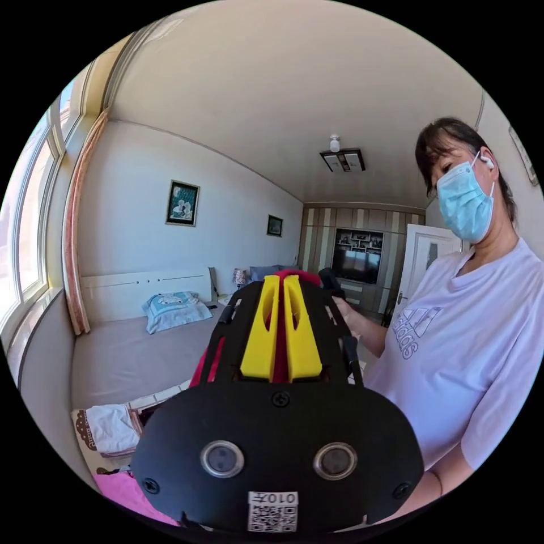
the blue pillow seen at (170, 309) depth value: 1.62 m
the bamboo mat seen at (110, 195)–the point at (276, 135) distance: Bamboo mat not visible
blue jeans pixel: Not found
